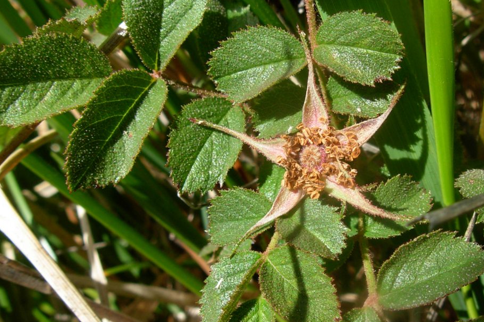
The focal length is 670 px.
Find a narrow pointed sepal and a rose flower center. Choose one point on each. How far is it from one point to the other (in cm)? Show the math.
Narrow pointed sepal: at (252, 141), depth ≈ 10.6 cm
Rose flower center: at (318, 158), depth ≈ 10.5 cm
Gap across the image ≈ 1.1 cm
Depth gap = 10.6 − 10.5 = 0.1 cm
Total distance = √(gap across the image² + depth gap²) = √(1.1² + 0.1²) = 1.1 cm
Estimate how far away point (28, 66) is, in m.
0.107
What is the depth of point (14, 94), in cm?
10.6
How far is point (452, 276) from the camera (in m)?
0.104
